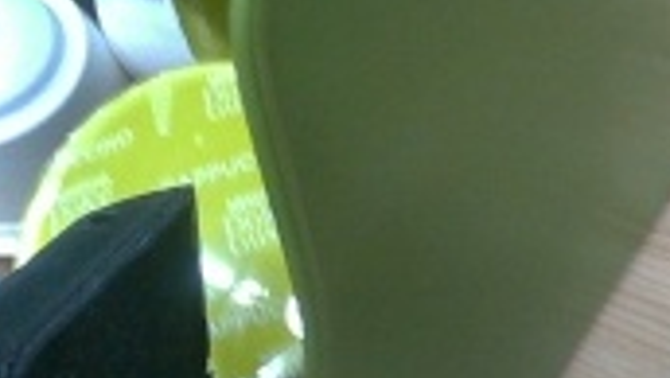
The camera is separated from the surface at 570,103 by 0.133 m.
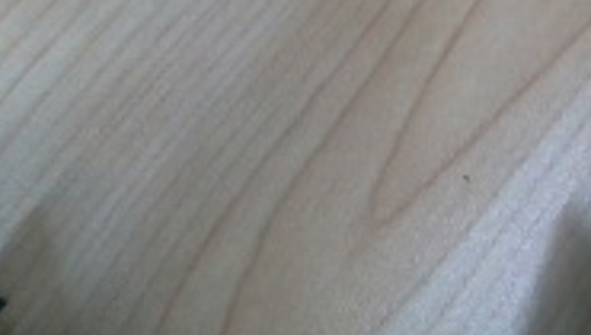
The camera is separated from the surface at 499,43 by 0.113 m.
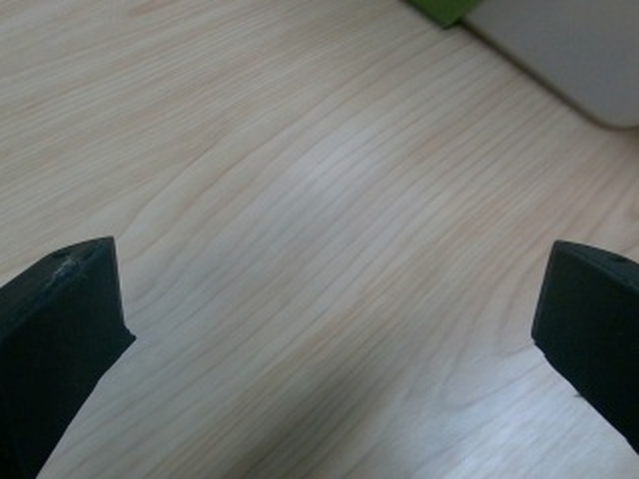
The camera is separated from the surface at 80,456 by 0.124 m.
